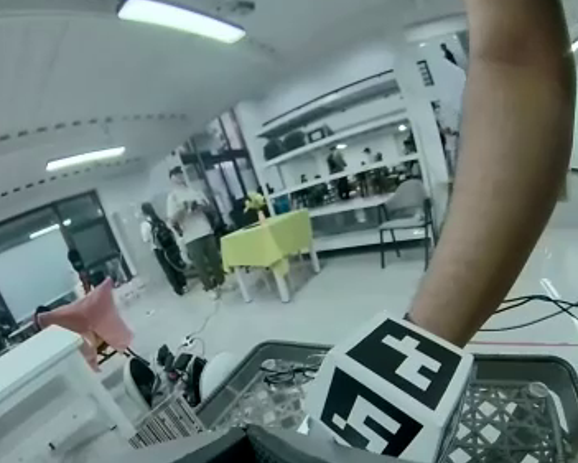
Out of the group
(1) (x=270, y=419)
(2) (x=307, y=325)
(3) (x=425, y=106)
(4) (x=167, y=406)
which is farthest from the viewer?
(3) (x=425, y=106)

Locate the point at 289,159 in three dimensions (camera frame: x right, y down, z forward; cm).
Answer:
(1.2, -93.9, 334.2)

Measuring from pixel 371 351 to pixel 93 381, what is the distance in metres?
0.932

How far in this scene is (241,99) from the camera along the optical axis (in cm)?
423.4

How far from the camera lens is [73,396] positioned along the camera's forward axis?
548 millimetres

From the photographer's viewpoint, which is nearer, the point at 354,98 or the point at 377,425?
the point at 377,425

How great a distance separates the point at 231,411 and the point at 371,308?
65.73 inches

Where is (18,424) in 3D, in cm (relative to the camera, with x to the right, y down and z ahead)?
(-97.9, 63.6, 38.7)

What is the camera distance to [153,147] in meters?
4.461

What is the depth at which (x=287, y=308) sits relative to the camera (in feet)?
7.123

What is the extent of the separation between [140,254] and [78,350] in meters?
4.349

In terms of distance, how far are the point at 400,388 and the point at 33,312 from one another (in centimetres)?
530.7

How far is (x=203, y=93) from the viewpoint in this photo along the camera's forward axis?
11.501ft

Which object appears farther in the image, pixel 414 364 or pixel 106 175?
pixel 106 175

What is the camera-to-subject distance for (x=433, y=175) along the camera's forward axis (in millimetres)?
2810

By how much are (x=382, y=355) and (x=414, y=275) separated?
2367 millimetres

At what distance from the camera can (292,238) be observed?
246.4 cm

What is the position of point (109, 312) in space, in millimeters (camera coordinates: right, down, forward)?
(-1360, 551, 1511)

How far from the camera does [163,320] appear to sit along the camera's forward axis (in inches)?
103.27

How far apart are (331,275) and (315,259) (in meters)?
0.292

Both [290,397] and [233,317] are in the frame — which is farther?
[233,317]

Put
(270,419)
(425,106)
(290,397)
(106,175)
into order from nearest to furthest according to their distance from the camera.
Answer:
(270,419) < (290,397) < (425,106) < (106,175)

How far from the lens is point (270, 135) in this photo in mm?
3563
